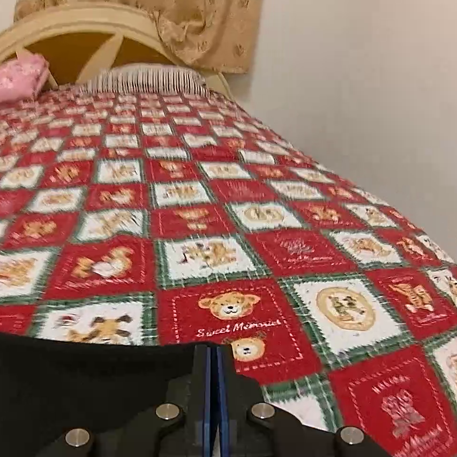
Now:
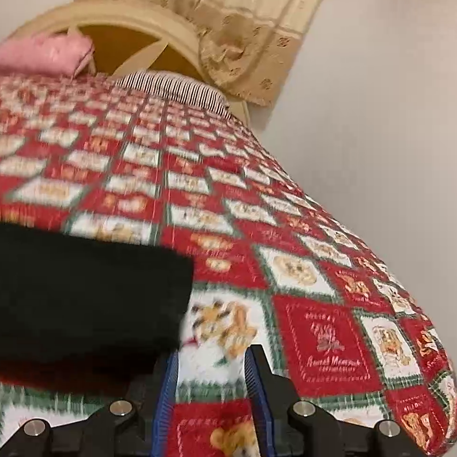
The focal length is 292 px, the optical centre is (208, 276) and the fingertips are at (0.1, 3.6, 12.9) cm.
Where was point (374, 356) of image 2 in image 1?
[454, 407]
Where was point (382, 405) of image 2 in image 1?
out of view
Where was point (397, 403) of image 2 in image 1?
out of view
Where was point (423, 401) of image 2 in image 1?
out of view
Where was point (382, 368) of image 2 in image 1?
out of view
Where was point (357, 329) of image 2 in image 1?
[432, 376]
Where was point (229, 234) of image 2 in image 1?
[249, 274]
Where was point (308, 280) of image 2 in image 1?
[365, 320]
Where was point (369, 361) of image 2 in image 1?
[450, 417]
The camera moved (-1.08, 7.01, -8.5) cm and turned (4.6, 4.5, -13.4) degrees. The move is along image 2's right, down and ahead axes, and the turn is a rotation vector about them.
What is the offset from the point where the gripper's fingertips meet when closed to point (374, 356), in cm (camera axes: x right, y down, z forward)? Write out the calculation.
Same point in image 1: (454, 407)
Lens distortion: too large to triangulate
Depth ≈ 22.5 cm
Right of the camera ≈ 15.0 cm
Down from the camera ≈ 7.2 cm
Offset = (right, down, depth) - fingertips = (15.0, 7.2, 22.5) - (0.1, 3.6, 12.9) = (14.9, 3.6, 9.6) cm
Between the fingers? no
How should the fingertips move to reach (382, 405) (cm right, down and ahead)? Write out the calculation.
Same point in image 1: out of view, so can't triangulate
Depth ≈ 18.8 cm
Right of the camera ≈ 14.1 cm
Down from the camera ≈ 10.4 cm
Offset = (right, down, depth) - fingertips = (14.1, 10.4, 18.8) - (0.1, 3.6, 12.9) = (14.0, 6.8, 5.9) cm
Between the fingers? no
